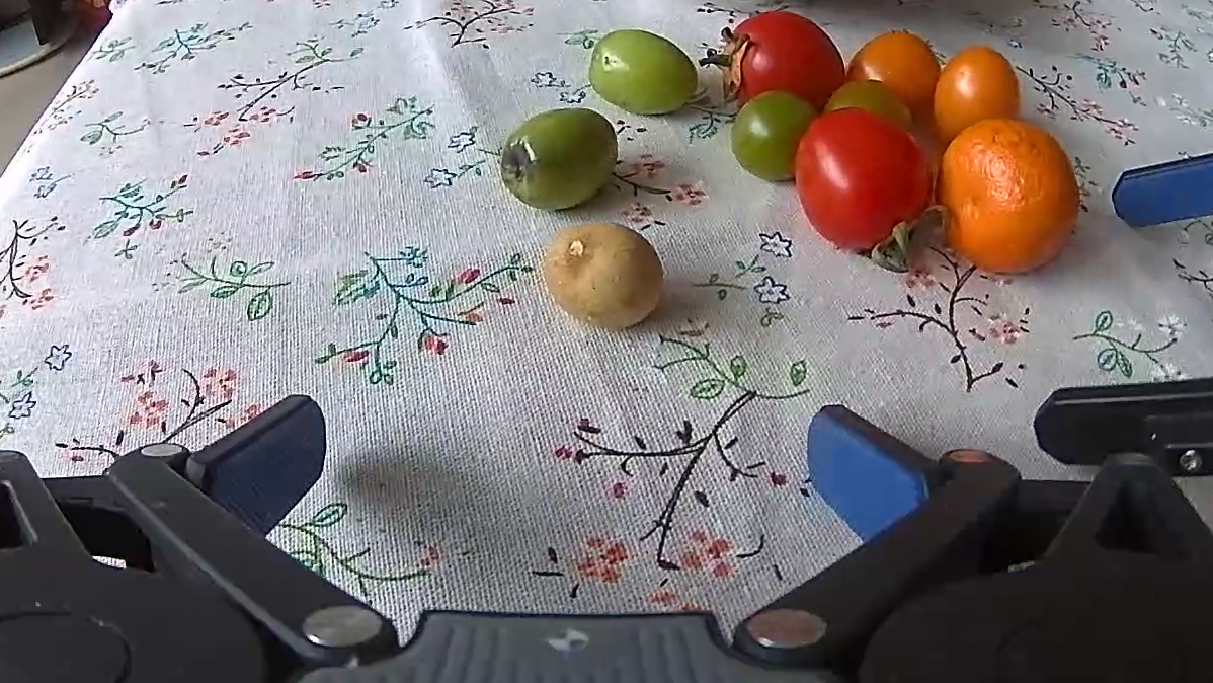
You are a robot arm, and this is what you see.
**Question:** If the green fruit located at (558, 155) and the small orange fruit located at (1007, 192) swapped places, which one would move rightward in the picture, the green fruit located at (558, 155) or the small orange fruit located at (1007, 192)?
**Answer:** The green fruit.

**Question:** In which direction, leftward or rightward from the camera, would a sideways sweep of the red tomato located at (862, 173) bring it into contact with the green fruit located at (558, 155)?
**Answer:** Leftward.

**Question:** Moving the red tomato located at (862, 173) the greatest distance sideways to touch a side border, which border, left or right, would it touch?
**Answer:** Left.

